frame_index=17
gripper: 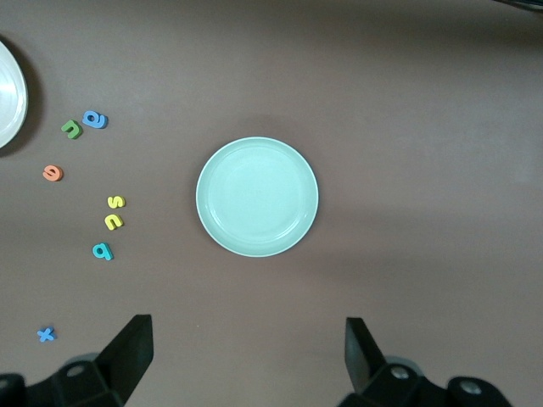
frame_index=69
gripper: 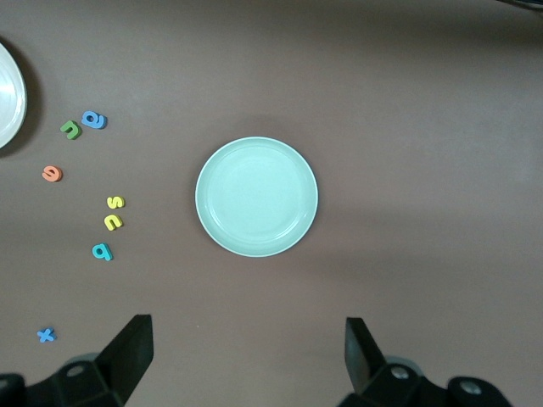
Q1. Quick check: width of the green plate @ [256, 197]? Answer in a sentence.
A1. The real-world width of the green plate @ [256, 197] is close to 0.201 m.

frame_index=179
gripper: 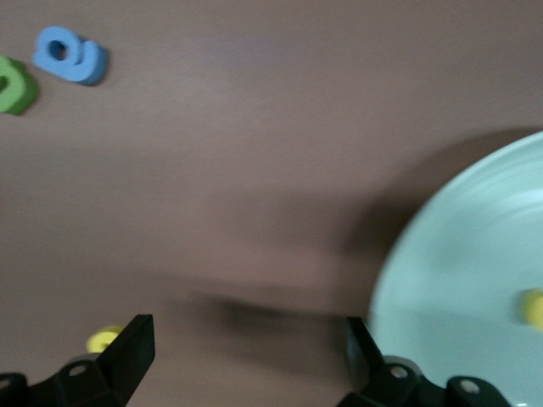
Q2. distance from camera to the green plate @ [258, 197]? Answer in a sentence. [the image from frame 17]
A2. Looking through the camera, the green plate @ [258, 197] is about 0.555 m away.

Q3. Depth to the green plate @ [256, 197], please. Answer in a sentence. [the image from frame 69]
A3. Measured from the camera, the green plate @ [256, 197] is 0.555 m away.

